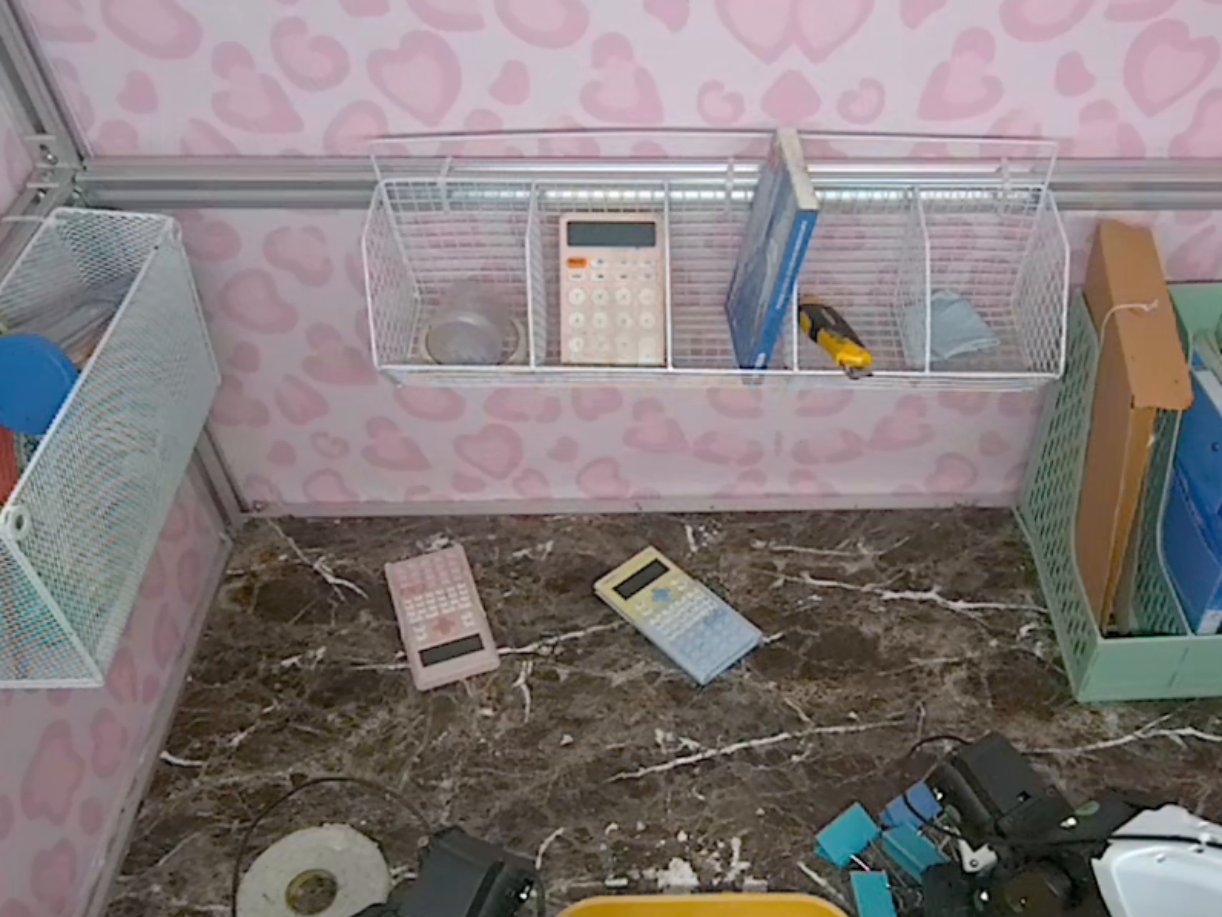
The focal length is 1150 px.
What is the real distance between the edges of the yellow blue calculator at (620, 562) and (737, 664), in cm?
16.8
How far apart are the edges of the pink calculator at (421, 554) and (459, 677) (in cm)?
14.6
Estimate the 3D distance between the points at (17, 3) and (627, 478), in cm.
66.1
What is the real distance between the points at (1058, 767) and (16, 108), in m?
1.010
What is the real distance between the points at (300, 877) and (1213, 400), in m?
0.876
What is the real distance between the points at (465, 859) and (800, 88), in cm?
66.9
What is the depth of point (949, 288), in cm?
103.7
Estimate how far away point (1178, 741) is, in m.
1.046
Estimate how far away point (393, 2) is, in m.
0.883
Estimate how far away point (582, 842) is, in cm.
98.7
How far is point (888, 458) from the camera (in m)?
1.231
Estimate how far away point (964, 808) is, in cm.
76.1
